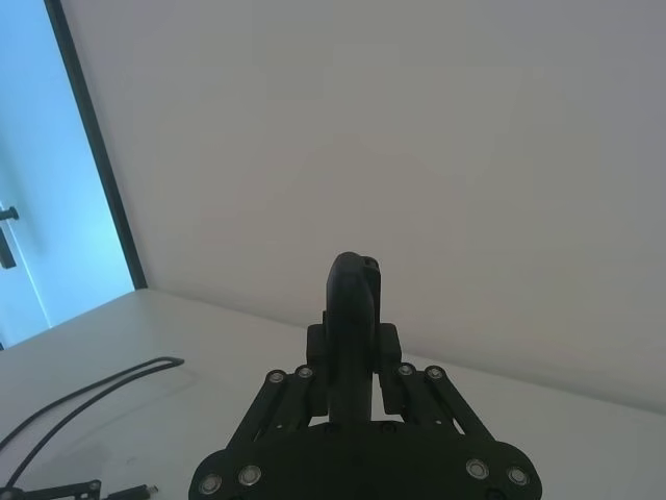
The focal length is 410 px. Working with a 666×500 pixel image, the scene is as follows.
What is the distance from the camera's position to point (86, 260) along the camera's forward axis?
3.345ft

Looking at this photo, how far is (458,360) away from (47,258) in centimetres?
118.3

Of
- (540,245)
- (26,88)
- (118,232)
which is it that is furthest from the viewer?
(26,88)

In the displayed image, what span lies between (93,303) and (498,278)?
1.058 meters

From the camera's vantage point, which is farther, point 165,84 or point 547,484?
point 165,84

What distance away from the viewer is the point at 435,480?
0.309 feet

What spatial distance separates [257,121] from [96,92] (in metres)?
0.349

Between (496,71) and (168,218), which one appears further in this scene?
(168,218)

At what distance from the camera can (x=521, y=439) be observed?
0.333m

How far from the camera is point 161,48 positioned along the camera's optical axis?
547mm

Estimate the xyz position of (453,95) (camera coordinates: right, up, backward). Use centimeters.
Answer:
(10.6, 13.9, -36.6)

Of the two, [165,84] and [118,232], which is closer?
[165,84]

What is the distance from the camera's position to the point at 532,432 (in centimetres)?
33.9

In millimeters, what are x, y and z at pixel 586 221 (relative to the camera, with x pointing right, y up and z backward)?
(213, 24, -343)

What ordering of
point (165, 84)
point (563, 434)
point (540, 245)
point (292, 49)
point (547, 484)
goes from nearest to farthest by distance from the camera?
point (547, 484) < point (563, 434) < point (540, 245) < point (292, 49) < point (165, 84)

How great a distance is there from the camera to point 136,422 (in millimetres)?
402

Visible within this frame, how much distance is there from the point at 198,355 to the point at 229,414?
13.9 cm

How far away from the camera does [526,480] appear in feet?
0.307

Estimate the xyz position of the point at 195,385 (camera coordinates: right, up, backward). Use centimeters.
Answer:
(-15.5, -15.1, -45.2)

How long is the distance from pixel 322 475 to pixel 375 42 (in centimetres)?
38.8

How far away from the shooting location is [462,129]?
1.224 ft

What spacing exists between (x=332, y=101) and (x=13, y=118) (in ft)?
3.120

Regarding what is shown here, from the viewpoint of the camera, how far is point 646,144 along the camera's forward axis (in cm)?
30.2
